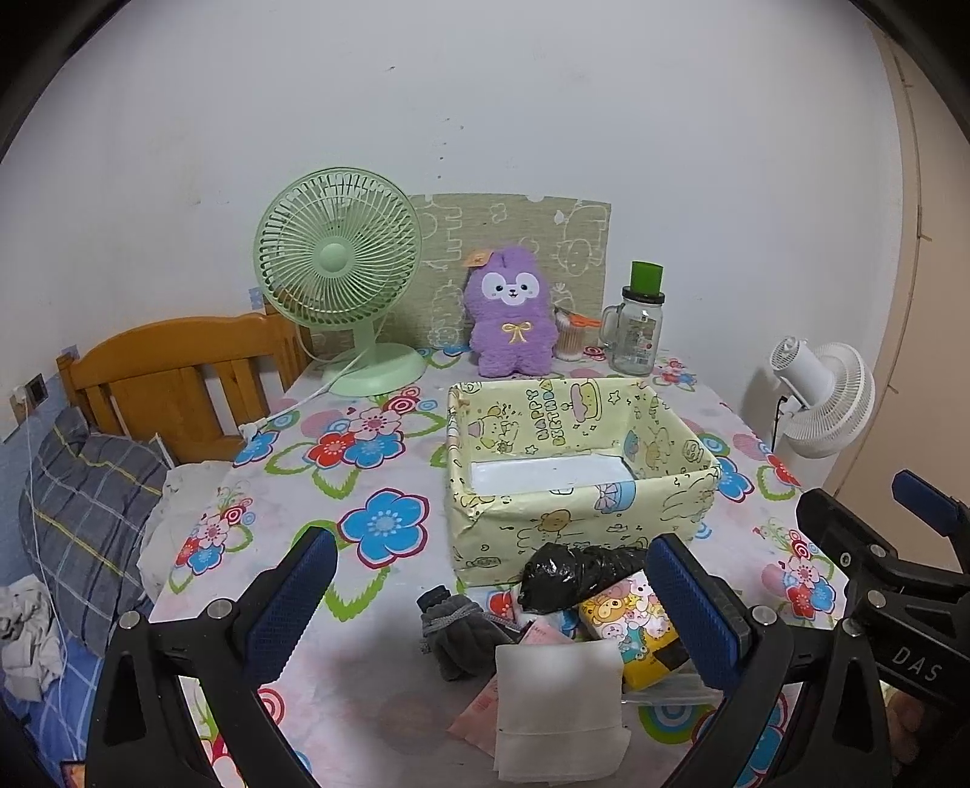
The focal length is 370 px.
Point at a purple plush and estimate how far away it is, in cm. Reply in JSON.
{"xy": [513, 308], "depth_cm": 54.8}
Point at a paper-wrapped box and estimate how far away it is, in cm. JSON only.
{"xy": [576, 514], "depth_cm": 22.4}
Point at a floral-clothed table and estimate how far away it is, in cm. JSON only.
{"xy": [375, 425], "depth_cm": 46.3}
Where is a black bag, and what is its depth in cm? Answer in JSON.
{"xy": [569, 576], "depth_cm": 21.4}
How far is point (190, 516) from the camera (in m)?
0.422
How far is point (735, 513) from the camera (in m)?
0.322
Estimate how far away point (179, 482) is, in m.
0.490
